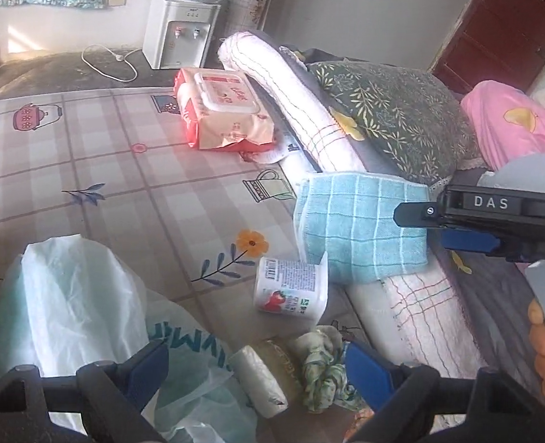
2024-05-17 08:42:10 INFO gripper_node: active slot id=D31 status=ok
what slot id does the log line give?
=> the log line gives the slot id as D31.
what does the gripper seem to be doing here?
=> it seems to be picking up or tidying small items lying on a patterned cloth surface.
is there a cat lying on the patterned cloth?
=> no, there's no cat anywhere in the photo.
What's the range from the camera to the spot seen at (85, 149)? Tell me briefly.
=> The depth is 412 millimetres.
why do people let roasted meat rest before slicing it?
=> resting helps the meat hold on to its juices so it stays moist when it's cut.
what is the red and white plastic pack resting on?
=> it's resting on the light patterned cloth, next to the bundled-up bedding.
